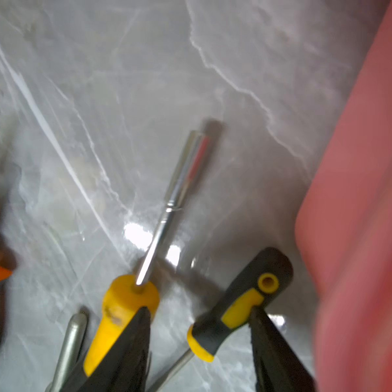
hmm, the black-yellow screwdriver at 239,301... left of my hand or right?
Right.
